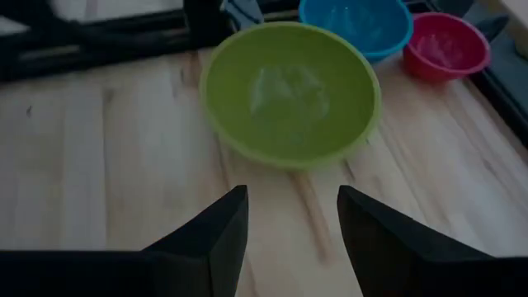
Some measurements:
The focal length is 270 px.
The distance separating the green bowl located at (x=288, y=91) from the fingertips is 0.252 m.
